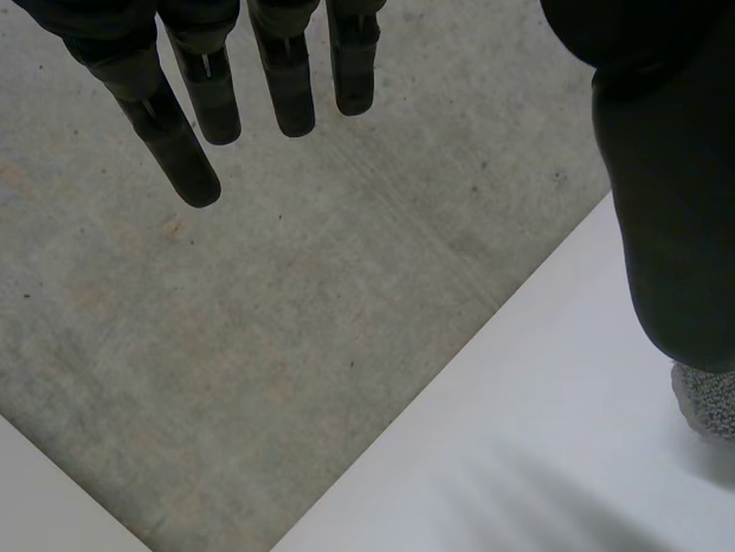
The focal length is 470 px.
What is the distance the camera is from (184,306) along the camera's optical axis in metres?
0.62

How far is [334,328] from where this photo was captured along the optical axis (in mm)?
651

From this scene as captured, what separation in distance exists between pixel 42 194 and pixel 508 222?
25.27 inches

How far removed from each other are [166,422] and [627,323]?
562mm

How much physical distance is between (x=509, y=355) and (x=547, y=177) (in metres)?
0.32

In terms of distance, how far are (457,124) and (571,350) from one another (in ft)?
1.28

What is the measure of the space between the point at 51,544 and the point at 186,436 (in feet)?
0.58

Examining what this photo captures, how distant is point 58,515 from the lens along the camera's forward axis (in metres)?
0.52

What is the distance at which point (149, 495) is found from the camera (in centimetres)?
61.1

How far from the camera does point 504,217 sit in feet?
2.27

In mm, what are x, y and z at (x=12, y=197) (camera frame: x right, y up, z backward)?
(-459, 102, -595)

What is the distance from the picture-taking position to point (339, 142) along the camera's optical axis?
0.66 m

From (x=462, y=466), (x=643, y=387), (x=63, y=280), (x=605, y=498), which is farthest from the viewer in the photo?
(x=63, y=280)

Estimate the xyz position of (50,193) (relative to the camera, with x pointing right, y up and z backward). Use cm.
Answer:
(-41.5, 10.8, -60.2)

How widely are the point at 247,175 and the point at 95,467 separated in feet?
1.44

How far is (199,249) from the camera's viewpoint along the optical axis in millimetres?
627

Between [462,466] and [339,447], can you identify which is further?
[339,447]

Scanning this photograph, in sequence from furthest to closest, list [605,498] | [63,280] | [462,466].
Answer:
[63,280], [462,466], [605,498]

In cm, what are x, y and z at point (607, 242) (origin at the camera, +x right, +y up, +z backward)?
(29.3, 4.1, -56.6)

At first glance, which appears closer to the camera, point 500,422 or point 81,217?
point 500,422

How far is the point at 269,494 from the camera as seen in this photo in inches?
24.93

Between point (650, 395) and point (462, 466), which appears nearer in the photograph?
point (650, 395)

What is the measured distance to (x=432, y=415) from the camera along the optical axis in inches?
22.15
